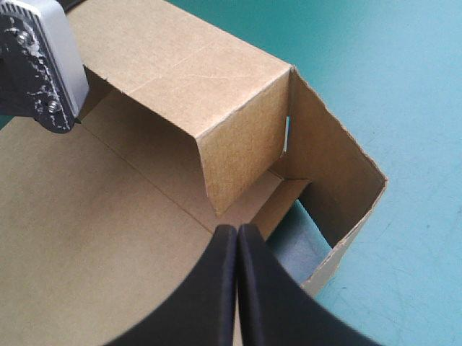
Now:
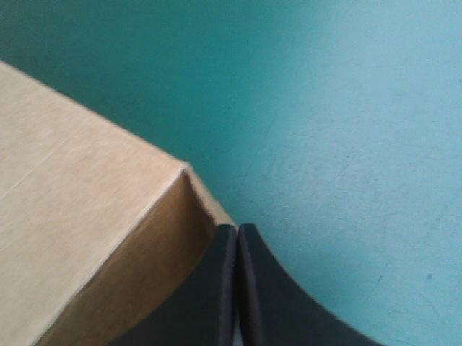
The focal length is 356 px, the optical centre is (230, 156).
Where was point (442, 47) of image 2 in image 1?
[453, 64]
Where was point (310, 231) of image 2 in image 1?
hidden
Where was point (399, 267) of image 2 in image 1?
[405, 217]
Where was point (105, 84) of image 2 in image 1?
hidden
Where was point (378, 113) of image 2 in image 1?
[400, 104]
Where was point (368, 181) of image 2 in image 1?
[387, 152]
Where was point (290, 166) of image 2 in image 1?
hidden
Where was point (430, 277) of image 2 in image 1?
[428, 226]
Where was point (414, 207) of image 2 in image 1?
[421, 175]
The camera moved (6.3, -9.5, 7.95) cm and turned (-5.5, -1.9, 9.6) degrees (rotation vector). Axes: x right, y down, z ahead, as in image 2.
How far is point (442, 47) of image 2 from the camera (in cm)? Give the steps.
Same point in image 1: (453, 64)
Lens distortion: small
With the camera's turn undone = (453, 64) rotated by (5.5, 1.9, -9.6) degrees = (456, -15)
Parallax in y = -15 - 47 = -62 px
Pixels from centre = -15 - 156 = -171 px
Depth = (focal length * move down - pixels from centre * move ahead) / parallax = (356 * (-9.5) - (-171) * 7.95) / (-62) = (-3382 - (-1359.45)) / (-62) = -2022.55 / (-62) = 32.6 cm
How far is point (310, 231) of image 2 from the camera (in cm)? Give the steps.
Same point in image 1: hidden, so can't triangulate
Depth ~ 31.6 cm
